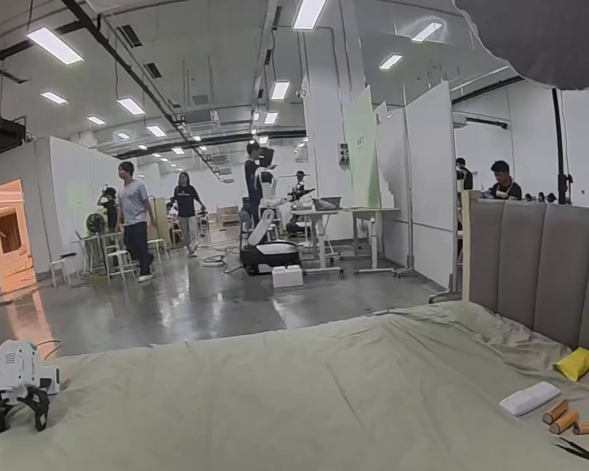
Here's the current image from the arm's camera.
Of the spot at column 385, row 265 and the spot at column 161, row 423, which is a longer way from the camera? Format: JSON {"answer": "spot at column 385, row 265"}
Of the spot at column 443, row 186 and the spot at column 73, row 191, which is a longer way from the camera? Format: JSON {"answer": "spot at column 73, row 191"}
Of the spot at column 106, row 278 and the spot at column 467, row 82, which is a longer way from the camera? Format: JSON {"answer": "spot at column 467, row 82"}
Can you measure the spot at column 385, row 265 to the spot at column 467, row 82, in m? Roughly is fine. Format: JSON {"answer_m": 6.3}
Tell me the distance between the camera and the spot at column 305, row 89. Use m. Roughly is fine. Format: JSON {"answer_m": 6.0}
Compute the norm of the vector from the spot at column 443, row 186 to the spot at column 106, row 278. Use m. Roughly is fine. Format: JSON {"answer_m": 5.1}
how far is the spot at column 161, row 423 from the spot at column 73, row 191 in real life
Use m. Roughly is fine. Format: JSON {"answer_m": 7.2}
